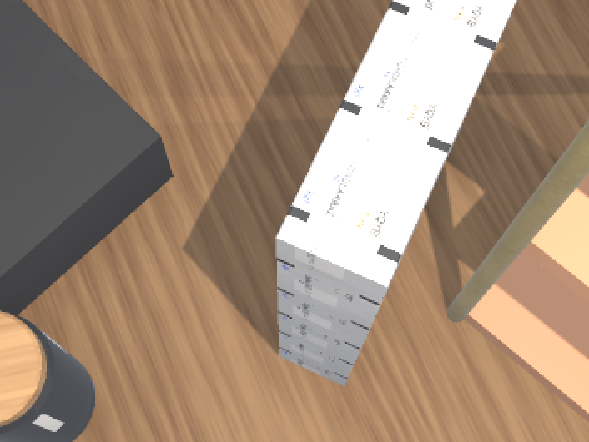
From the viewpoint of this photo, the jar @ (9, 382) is 51.3 cm away.
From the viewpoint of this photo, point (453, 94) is 41.8 cm away.
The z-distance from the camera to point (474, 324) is 67.0 cm.
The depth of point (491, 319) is 66.1 cm.
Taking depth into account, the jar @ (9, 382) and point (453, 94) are 28.6 cm apart.
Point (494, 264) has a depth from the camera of 53.7 cm.
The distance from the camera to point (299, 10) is 75.7 cm.
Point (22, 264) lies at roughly 61.8 cm from the camera.
